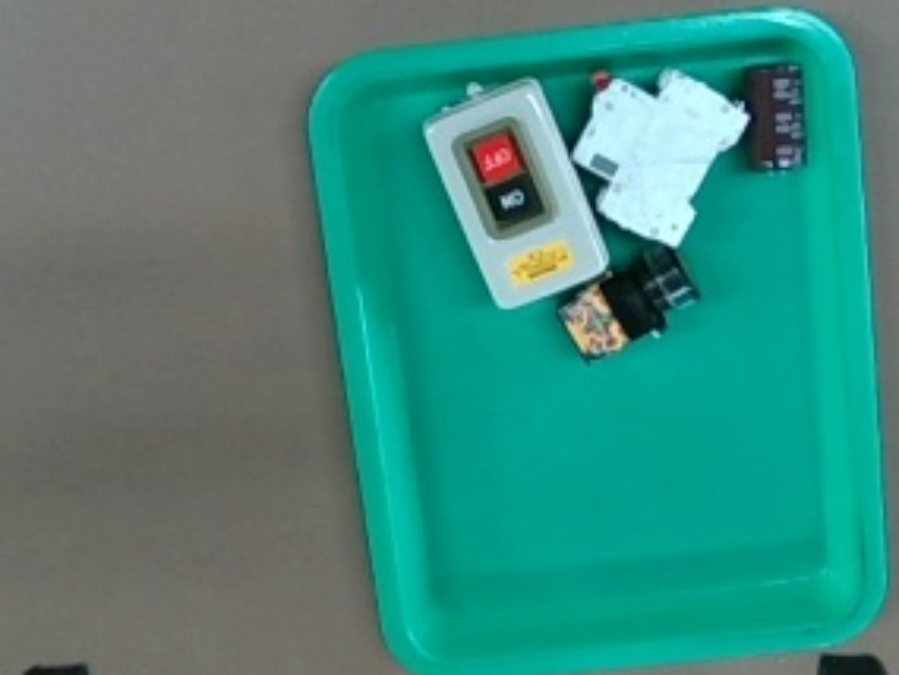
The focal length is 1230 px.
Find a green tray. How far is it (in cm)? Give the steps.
Position in the image: (651, 506)
Edges: (575, 30), (638, 664)
Size in the image = √((638 - 575)² + (664 - 30)²) = 637 px
Real size ≈ 32.9 cm
Depth = focal length × real size / size in the image = 1230 × 32.9 / 637 = 63.5 cm
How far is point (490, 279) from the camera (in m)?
0.577
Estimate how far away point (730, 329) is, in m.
0.631
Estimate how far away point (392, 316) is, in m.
0.624
